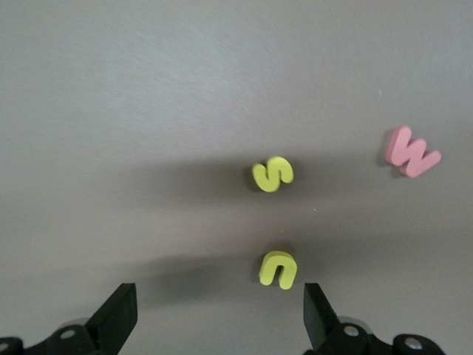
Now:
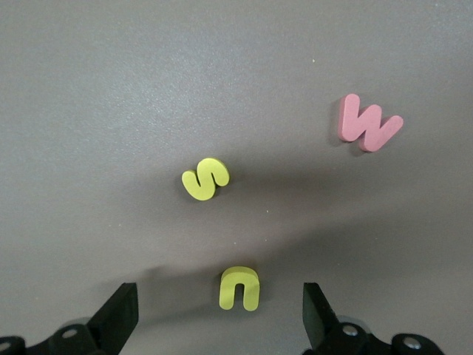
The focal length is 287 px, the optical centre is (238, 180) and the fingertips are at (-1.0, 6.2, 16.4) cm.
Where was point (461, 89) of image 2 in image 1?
out of view
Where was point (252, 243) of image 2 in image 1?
[296, 234]
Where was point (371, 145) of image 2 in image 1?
[411, 172]
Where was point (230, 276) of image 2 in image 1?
[274, 258]
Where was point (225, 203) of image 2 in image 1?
[281, 196]
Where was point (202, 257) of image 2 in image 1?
[251, 238]
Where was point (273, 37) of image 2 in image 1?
[351, 65]
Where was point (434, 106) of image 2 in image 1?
[467, 148]
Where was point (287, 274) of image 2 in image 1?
[319, 264]
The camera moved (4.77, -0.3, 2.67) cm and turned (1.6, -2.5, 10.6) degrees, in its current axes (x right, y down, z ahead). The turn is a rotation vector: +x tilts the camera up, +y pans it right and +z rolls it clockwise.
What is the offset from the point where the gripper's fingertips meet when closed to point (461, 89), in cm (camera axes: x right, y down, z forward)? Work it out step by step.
Same point in image 1: out of view, so can't triangulate
Depth by eye: about 16.2 cm
Right of the camera = (x - centre x) * depth / focal length = (461 - 238) * 16.2 / 287 = 12.6 cm
Down from the camera = (y - centre y) * depth / focal length = (89 - 180) * 16.2 / 287 = -5.1 cm
Offset = (right, down, depth) - fingertips = (12.6, -5.1, 16.2) - (-1.0, 6.2, 16.4) = (13.6, -11.3, -0.2) cm
Would the fingertips close on that exact spot? no
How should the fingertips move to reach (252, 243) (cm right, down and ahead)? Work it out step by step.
Same point in image 1: (296, 234)
Lens distortion: small
With the camera's turn undone = (296, 234) rotated by (-1.6, 2.5, -10.6) degrees = (319, 230)
Disparity in x = 319 - 252 = 67 px
Pixels from centre = 319 - 238 = 81 px
Depth = (focal length * move right - pixels from centre * move ahead) / disparity = (287 * 4.77 - 81 * 2.67) / 67 = (1368.99 - 216.27) / 67 = 1152.72 / 67 = 17.2 cm
Right of the camera = (x - centre x) * depth / focal length = (252 - 238) * 17.2 / 287 = 0.8 cm
Down from the camera = (y - centre y) * depth / focal length = (243 - 180) * 17.2 / 287 = 3.8 cm
Offset = (right, down, depth) - fingertips = (0.8, 3.8, 17.2) - (-1.0, 6.2, 16.4) = (1.8, -2.4, 0.8) cm
Would the fingertips close on that exact spot? no
